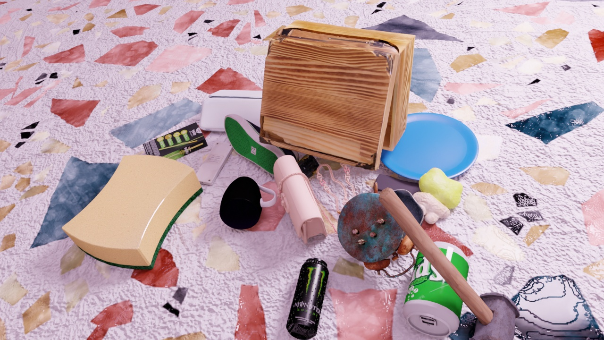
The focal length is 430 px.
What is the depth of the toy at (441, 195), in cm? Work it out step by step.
Edge pixels: (457, 181), (425, 220)
True span: about 10.3 cm
Span in the image = sqrt((457 - 425)^2 + (220 - 181)^2) = 50 px
Depth = focal length * true span / span in the image = 430 * 10.3 / 50 = 88.6 cm
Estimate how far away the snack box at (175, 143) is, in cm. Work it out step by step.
Edge pixels: (146, 154), (201, 132)
True span: about 15.4 cm
Span in the image = sqrt((201 - 146)^2 + (154 - 132)^2) = 59 px
Depth = focal length * true span / span in the image = 430 * 15.4 / 59 = 112.2 cm
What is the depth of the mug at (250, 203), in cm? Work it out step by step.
Edge pixels: (253, 179), (228, 226)
True span: about 11.2 cm
Span in the image = sqrt((253 - 228)^2 + (226 - 179)^2) = 53 px
Depth = focal length * true span / span in the image = 430 * 11.2 / 53 = 90.9 cm
